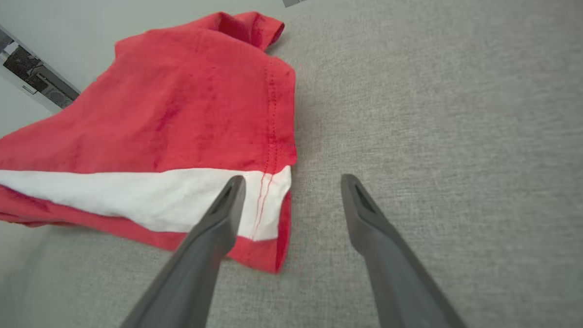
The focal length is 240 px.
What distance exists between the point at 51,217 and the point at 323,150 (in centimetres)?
21.3

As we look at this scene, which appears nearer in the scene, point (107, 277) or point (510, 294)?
point (510, 294)

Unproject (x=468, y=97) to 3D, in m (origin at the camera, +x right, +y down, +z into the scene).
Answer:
(0.093, -0.035, 0.126)

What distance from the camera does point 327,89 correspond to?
6.77 inches

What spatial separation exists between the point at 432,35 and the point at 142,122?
0.20m

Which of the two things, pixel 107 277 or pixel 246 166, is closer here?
pixel 246 166

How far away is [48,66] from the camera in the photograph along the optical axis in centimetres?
88.9

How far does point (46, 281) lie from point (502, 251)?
331 millimetres

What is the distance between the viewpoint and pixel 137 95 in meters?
0.15

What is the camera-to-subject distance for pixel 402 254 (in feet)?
0.23

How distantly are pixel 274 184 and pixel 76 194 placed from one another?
0.14m

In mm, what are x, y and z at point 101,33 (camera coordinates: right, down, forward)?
(-631, -432, 748)

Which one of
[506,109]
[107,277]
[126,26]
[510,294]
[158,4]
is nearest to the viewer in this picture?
[510,294]

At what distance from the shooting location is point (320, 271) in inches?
4.41

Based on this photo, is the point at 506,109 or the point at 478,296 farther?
the point at 506,109

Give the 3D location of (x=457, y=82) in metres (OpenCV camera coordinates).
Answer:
(0.092, -0.045, 0.134)

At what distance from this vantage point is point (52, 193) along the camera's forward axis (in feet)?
0.51

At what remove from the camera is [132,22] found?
702 millimetres

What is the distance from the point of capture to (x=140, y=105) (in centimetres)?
15.0

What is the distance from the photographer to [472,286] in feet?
0.29

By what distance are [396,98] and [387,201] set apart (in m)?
0.07

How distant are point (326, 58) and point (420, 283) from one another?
0.18m

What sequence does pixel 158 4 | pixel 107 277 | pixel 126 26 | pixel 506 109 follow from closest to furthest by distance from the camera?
pixel 506 109
pixel 107 277
pixel 158 4
pixel 126 26
